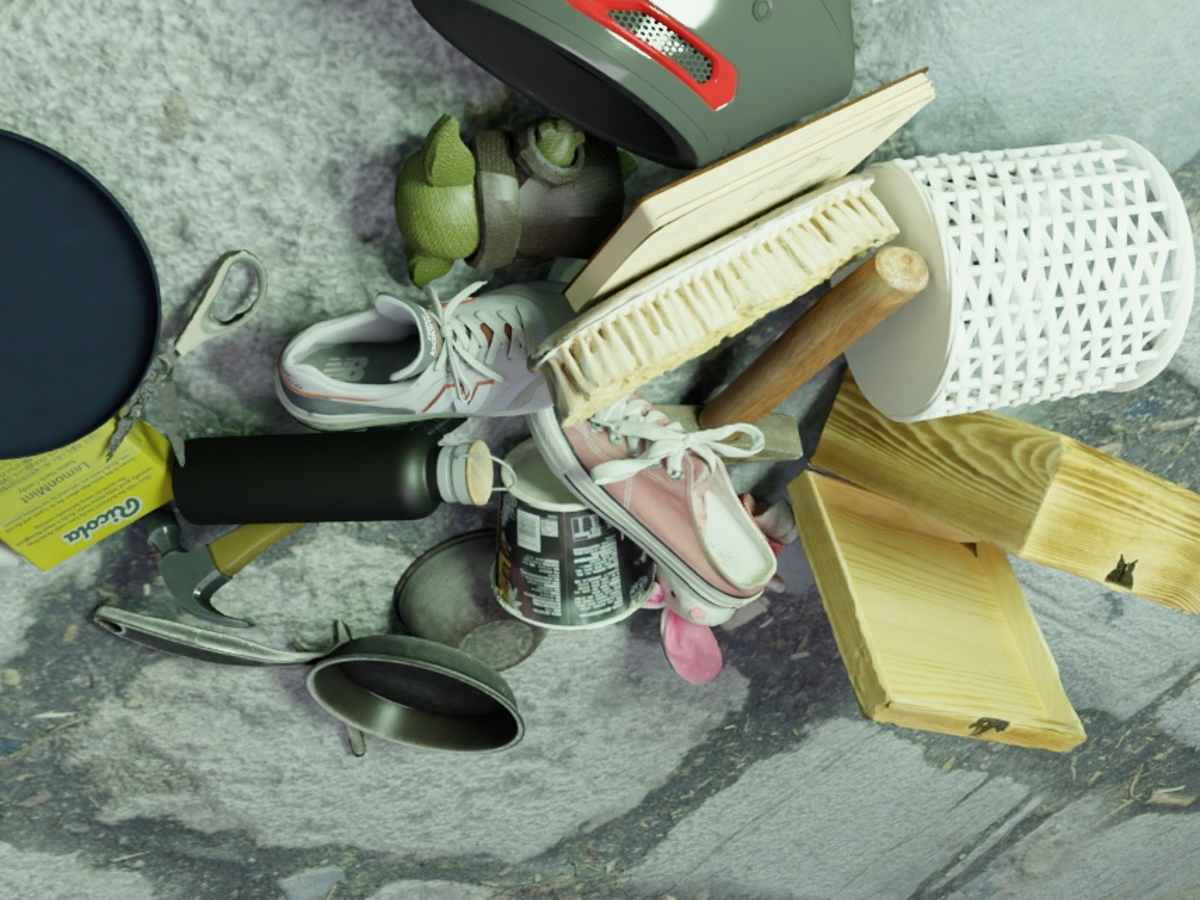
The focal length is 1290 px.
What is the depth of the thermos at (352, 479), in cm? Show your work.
Opposite edges: (172, 487), (493, 466)
Actual span parallel to the image plane ≈ 21.6 cm
Span in the image = sqrt((493 - 172)^2 + (487 - 466)^2) = 322 px
Distance = focal length * actual span / span in the image = 1290 * 21.6 / 322 = 86.5 cm
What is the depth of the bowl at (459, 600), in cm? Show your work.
Opposite edges: (441, 541), (505, 670)
Actual span parallel to the image plane ≈ 12.3 cm
Span in the image = sqrt((505 - 441)^2 + (670 - 541)^2) = 144 px
Distance = focal length * actual span / span in the image = 1290 * 12.3 / 144 = 110.2 cm
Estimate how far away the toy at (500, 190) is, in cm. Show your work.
Opposite edges: (393, 201), (623, 201)
Actual span parallel to the image plane ≈ 14.5 cm
Span in the image = 623 - 393 = 230 px
Distance = focal length * actual span / span in the image = 1290 * 14.5 / 230 = 81.3 cm
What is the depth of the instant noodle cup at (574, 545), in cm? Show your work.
Opposite edges: (532, 440), (532, 625)
Actual span parallel to the image plane ≈ 14.5 cm
Span in the image = 625 - 440 = 185 px
Distance = focal length * actual span / span in the image = 1290 * 14.5 / 185 = 101.1 cm
